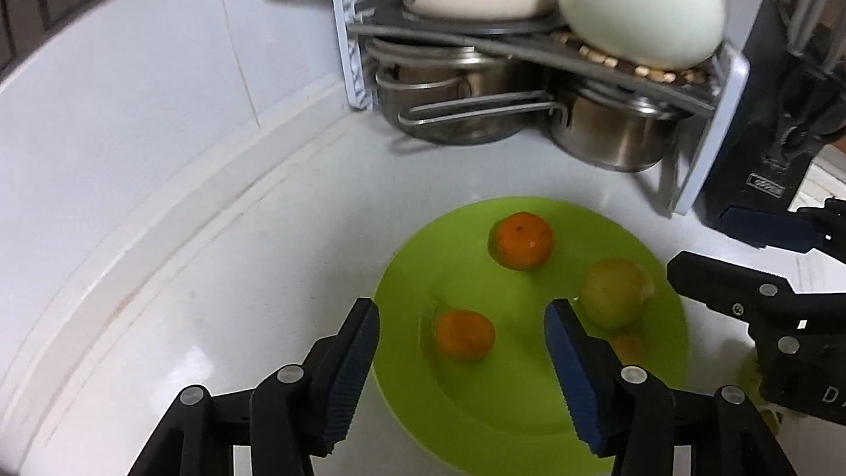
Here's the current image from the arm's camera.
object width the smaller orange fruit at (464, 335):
1.4 in
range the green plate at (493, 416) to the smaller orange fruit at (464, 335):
2.1 in
